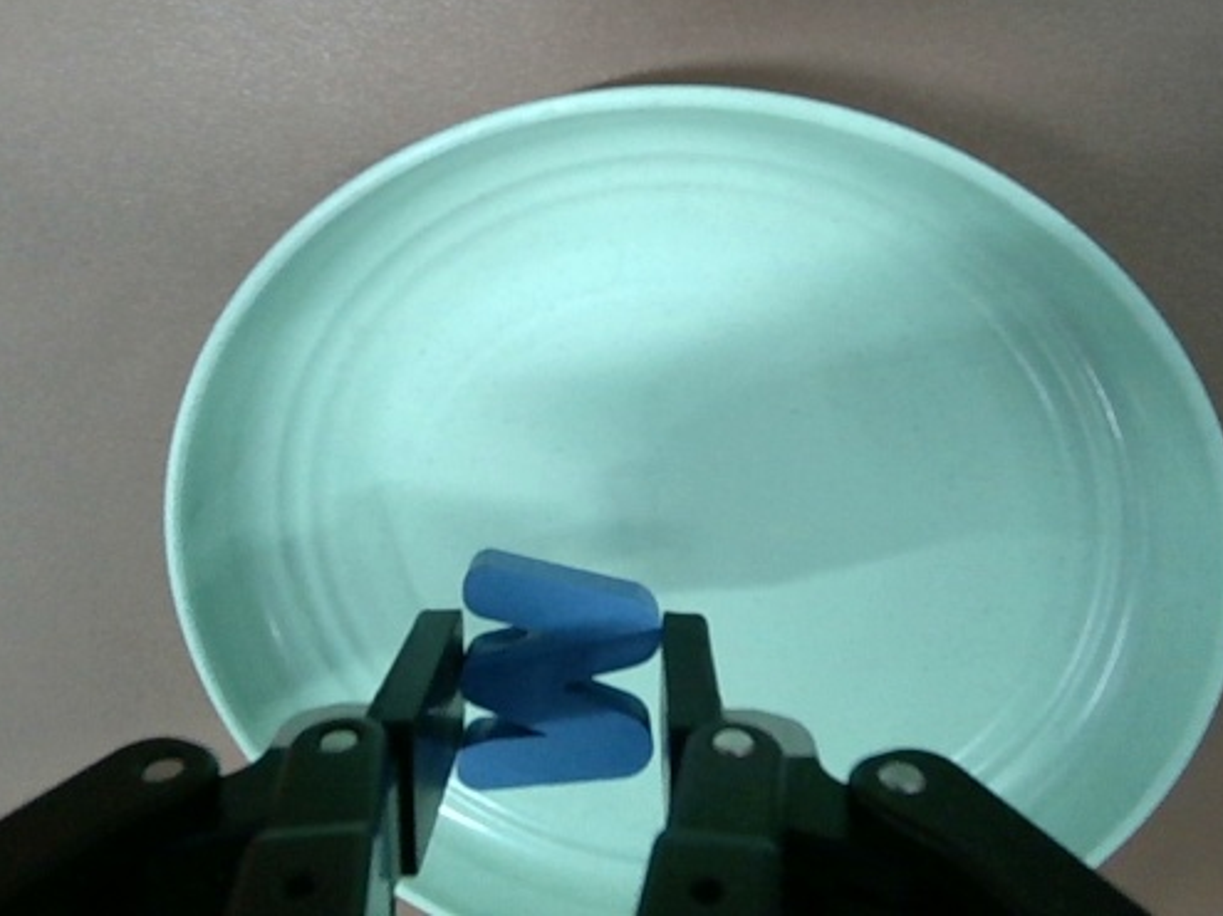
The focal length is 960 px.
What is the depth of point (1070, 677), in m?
0.192
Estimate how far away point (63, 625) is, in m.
0.234
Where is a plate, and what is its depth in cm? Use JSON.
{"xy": [746, 352], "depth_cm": 18.4}
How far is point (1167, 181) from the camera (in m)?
0.170
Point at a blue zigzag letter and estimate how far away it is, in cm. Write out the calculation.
Position in the image: (565, 729)
Edges: (557, 780), (563, 568)
Apparent span = √((563 - 557)² + (780 - 568)²) = 212 px
Actual span ≈ 3.4 cm
Depth = focal length × actual span / apparent span = 960 × 3.4 / 212 = 15.4 cm
